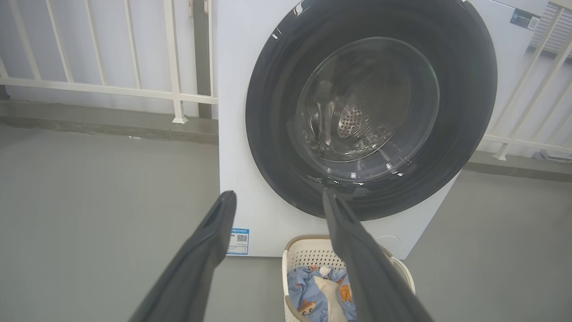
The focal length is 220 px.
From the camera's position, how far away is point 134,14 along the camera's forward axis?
99.9cm

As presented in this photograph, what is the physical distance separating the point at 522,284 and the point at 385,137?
708 mm

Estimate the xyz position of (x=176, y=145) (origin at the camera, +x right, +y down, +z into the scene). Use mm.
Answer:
(-584, -47, 1204)

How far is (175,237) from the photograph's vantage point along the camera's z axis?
0.686 m

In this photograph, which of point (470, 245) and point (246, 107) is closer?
point (246, 107)

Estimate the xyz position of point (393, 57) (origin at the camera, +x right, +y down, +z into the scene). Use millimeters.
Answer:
(205, -182, 414)

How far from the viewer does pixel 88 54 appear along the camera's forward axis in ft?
3.498

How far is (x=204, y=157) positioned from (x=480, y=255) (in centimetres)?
120.4

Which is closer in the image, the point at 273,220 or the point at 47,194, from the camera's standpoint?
the point at 273,220

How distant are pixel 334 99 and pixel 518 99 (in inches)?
58.30

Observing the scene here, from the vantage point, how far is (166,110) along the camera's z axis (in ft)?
4.265

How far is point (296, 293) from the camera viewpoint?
1.685ft

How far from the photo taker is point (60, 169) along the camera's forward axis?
0.902 m

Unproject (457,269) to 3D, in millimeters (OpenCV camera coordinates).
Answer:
(557, 373, 693)

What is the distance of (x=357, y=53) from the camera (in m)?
0.409

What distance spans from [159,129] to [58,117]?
0.537 meters

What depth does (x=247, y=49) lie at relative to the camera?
0.374 metres

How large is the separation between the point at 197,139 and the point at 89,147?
51.3 cm

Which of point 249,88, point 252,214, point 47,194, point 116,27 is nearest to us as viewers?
point 249,88

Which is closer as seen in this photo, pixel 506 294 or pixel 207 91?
pixel 506 294

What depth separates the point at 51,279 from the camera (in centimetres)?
51.8

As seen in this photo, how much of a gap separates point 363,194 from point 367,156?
3.73 inches

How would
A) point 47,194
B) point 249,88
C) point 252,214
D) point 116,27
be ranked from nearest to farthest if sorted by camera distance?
point 249,88 < point 252,214 < point 47,194 < point 116,27
